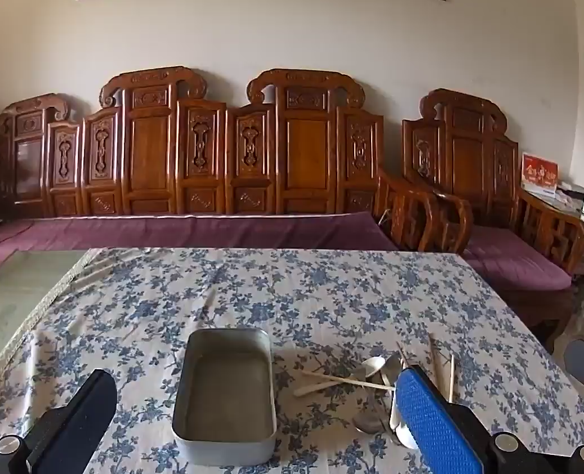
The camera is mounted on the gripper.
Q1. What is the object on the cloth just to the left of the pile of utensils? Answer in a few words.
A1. An empty rectangular metal tin

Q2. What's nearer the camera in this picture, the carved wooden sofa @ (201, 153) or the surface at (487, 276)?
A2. the surface at (487, 276)

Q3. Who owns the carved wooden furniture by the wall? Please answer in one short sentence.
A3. I can't tell who owns it from the photo.

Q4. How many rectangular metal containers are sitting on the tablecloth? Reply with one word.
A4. One

